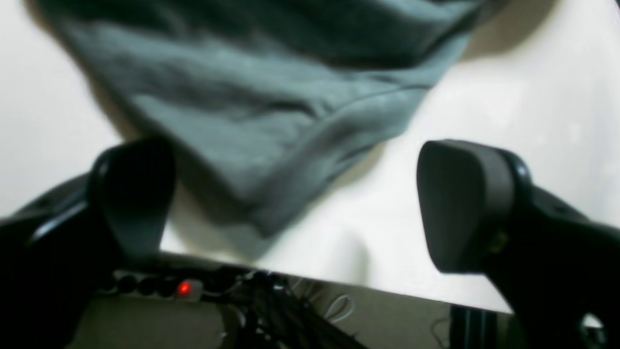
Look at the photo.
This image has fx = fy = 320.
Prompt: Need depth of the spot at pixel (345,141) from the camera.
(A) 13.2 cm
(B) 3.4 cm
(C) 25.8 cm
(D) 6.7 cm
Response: A

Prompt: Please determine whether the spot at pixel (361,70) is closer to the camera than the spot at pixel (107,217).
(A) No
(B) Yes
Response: A

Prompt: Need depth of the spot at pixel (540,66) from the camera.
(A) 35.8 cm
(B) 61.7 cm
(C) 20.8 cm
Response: C

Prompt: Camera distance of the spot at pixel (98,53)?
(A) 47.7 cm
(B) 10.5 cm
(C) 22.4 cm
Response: B

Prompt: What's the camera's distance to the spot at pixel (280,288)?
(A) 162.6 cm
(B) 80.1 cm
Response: B

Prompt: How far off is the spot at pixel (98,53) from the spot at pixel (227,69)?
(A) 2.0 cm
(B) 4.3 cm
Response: B

